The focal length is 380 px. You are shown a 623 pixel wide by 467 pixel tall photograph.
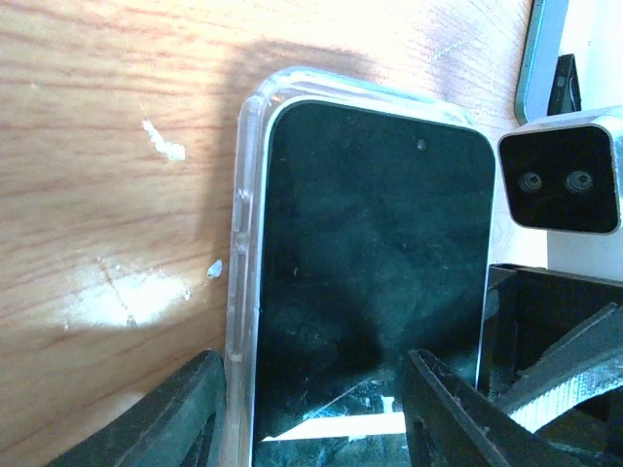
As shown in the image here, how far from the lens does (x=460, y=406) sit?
0.209 feet

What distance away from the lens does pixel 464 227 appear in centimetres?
12.4

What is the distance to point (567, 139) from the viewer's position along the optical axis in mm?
139

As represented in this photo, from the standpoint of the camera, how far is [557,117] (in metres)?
0.155

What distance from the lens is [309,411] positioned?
0.102 metres

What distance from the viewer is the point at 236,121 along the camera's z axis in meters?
0.093

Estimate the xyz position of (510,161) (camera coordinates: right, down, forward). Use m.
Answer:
(0.086, -0.031, 0.161)

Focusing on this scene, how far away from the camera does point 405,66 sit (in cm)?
15.1

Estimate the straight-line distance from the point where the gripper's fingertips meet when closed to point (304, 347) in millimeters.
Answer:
7

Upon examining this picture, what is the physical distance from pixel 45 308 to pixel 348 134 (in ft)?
0.250

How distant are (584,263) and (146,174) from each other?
17.5 centimetres

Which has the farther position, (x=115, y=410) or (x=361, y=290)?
(x=361, y=290)

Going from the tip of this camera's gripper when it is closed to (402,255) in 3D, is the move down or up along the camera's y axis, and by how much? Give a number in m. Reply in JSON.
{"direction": "up", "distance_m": 0.029}

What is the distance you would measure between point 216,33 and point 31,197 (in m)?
0.052

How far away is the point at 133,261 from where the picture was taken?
0.255ft

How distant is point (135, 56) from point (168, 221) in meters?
0.033

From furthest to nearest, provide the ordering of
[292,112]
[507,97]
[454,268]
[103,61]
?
[507,97], [454,268], [292,112], [103,61]

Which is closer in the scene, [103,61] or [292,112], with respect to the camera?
[103,61]

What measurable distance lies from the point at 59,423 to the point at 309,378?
5.6cm

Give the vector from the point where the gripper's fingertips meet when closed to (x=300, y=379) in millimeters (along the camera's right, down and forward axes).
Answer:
(-3, 3, 4)

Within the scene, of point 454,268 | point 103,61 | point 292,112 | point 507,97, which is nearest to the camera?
point 103,61

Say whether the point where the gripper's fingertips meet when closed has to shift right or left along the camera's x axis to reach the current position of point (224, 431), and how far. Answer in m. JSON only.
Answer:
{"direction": "left", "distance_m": 0.022}

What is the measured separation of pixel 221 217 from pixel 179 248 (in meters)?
0.013

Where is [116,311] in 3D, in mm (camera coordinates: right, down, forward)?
(-39, 16, 76)

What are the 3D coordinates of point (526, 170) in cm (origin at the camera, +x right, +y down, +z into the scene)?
(9.0, -2.6, 15.6)

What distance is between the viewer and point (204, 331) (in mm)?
94

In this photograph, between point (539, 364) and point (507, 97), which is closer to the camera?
point (539, 364)
